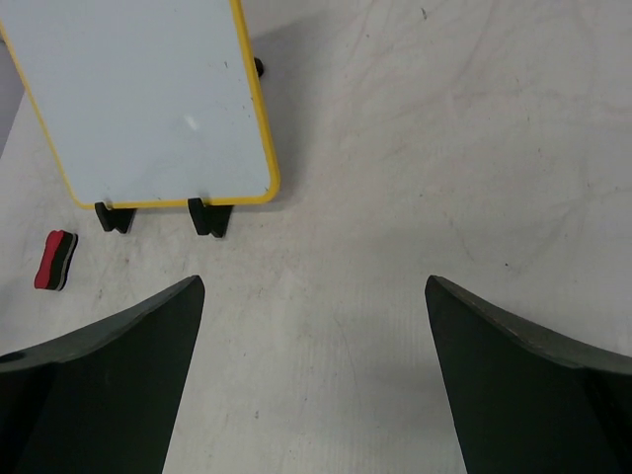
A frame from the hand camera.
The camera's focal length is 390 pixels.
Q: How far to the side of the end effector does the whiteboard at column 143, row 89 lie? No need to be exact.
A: The TCP must translate sideways to align with the whiteboard, by 5 in left.
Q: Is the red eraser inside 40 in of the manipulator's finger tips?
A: Yes.
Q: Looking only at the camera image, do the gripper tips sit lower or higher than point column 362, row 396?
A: The gripper tips are higher in the camera image.
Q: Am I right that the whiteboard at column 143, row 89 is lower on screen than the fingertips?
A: No.
